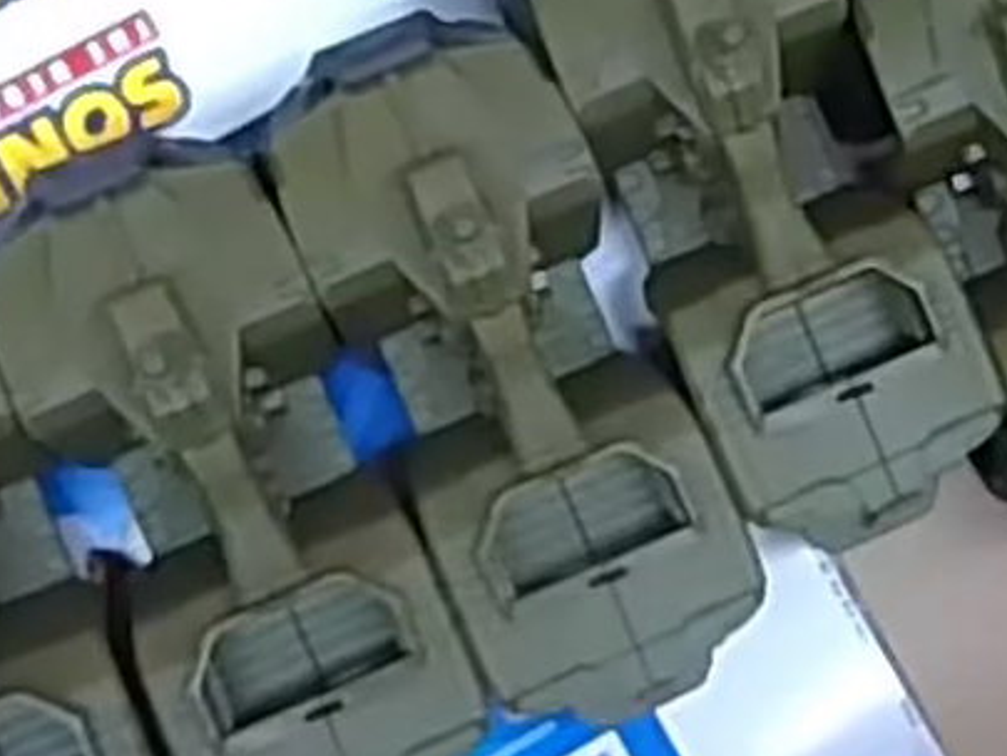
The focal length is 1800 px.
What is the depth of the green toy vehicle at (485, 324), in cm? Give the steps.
Edges: (367, 32), (659, 707)
True size: about 20.2 cm
Apparent size = sqrt((659 - 367)^2 + (707 - 32)^2) = 735 px
Depth = focal length * true size / apparent size = 1800 * 20.2 / 735 = 49.5 cm
